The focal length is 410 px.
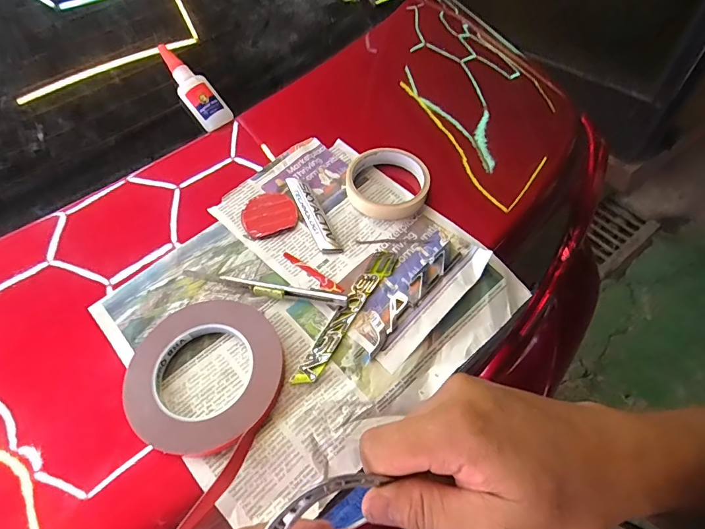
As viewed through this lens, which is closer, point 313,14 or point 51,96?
point 51,96

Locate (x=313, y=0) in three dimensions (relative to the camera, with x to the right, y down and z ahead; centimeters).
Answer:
(-5.8, -39.4, 61.0)

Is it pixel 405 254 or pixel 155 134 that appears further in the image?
pixel 155 134

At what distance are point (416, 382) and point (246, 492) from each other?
5.97 inches

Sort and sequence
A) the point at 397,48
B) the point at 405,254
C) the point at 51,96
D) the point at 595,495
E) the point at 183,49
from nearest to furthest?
the point at 595,495 → the point at 405,254 → the point at 51,96 → the point at 183,49 → the point at 397,48

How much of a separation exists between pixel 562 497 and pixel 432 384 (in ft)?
0.508

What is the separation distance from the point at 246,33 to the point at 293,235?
32.5 centimetres

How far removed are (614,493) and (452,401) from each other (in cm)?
8.3

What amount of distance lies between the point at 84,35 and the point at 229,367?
17.82 inches

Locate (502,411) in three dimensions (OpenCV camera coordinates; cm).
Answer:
(7.3, 7.1, 19.8)

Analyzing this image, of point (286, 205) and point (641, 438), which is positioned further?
point (286, 205)

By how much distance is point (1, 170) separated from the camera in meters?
0.441

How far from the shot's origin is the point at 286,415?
32.0 centimetres

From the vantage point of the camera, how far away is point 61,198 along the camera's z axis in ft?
1.483

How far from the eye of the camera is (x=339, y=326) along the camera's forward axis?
1.170 ft

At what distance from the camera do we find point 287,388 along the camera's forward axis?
1.087 feet

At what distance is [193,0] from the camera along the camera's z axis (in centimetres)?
53.9

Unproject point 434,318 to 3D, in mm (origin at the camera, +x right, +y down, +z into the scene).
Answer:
(72, 47, 356)

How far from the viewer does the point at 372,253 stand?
1.326ft

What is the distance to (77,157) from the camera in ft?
1.521

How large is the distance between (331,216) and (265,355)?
6.49 inches

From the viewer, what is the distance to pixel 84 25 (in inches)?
19.57

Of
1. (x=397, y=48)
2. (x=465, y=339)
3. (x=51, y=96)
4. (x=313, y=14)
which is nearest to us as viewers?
(x=465, y=339)
